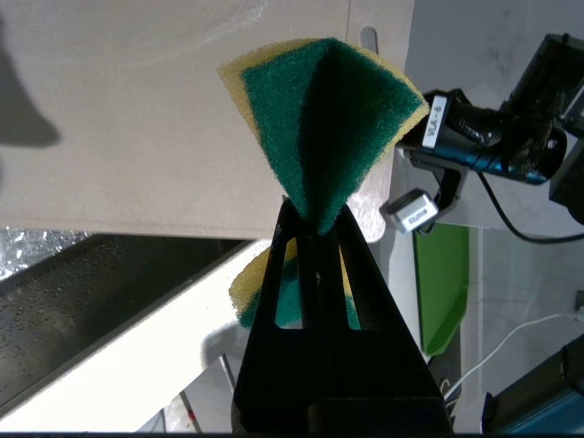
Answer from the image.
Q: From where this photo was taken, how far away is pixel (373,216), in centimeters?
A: I'd say 39.8 centimeters.
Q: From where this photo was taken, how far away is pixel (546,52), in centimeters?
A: I'd say 32.7 centimeters.
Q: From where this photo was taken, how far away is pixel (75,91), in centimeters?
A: I'd say 32.2 centimeters.
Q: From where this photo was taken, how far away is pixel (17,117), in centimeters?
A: I'd say 31.8 centimeters.
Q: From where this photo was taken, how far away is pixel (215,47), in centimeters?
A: I'd say 33.2 centimeters.
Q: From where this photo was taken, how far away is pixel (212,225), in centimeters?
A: I'd say 36.2 centimeters.
